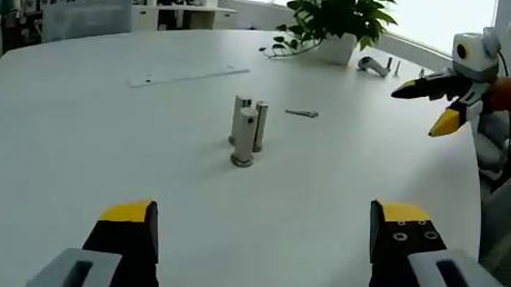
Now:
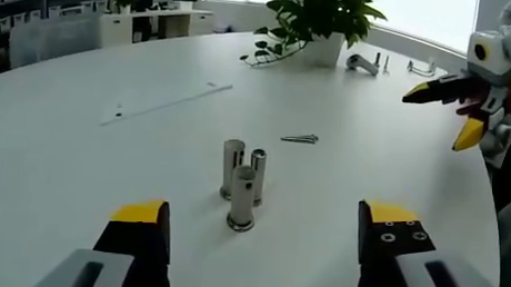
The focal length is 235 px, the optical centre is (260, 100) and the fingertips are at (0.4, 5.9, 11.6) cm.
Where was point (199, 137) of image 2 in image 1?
[212, 107]
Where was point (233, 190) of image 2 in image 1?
[237, 131]
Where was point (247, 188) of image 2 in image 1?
[248, 123]
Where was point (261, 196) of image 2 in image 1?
[261, 145]
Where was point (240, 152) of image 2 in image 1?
[248, 101]
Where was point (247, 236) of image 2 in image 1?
[245, 171]
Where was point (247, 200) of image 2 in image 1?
[248, 135]
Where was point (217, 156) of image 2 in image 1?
[228, 116]
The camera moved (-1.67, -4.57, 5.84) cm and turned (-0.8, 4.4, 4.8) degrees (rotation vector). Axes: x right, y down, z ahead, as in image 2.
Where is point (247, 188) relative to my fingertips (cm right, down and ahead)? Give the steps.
Match in image 1: (248, 123)
Lens distortion: small
With the camera's turn undone = (248, 123) rotated by (0.8, -4.4, -4.8) degrees = (232, 122)
Parallax in y = 122 - 188 = -66 px
Pixels from centre = 122 - 100 = 22 px
Depth = (focal length * move down - pixels from centre * move ahead) / parallax = (235 * (-4.57) - 22 * 5.84) / (-66) = (-1073.95 - 128.48) / (-66) = -1202.43 / (-66) = 18.2 cm
Right of the camera ~ -1.1 cm
Down from the camera ~ 7.2 cm
Offset = (right, down, depth) - fingertips = (-1.1, 7.2, 18.2) - (0.4, 5.9, 11.6) = (-1.5, 1.3, 6.6) cm
Is that point where the fingertips would close? no
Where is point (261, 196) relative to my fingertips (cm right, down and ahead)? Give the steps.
Match in image 1: (261, 145)
Lens distortion: too large to triangulate
Depth ~ 22.5 cm
Right of the camera ~ 0.1 cm
Down from the camera ~ 9.7 cm
Offset = (right, down, depth) - fingertips = (0.1, 9.7, 22.5) - (0.4, 5.9, 11.6) = (-0.3, 3.8, 10.9) cm
Is that point where the fingertips would close? no
